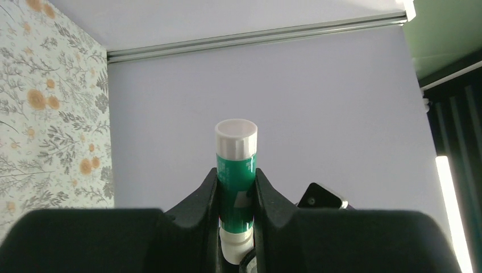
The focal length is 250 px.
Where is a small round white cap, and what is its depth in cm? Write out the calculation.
Location: (236, 131)
Edges: (216, 139), (256, 139)
Size in the image = 256 − 216 = 40 px
True size ≈ 1.8 cm
Depth = focal length × true size / size in the image = 250 × 1.8 / 40 = 11.2 cm
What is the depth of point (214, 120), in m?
0.77
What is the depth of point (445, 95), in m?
1.99
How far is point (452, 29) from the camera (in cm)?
134.0
